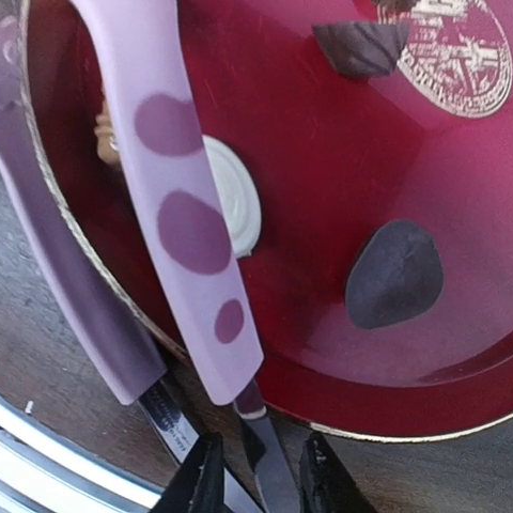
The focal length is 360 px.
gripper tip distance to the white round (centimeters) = 7
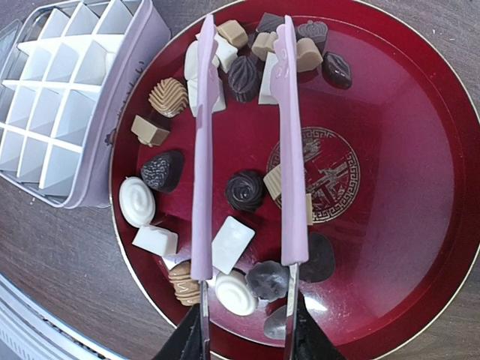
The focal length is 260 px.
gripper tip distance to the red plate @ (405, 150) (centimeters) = 17
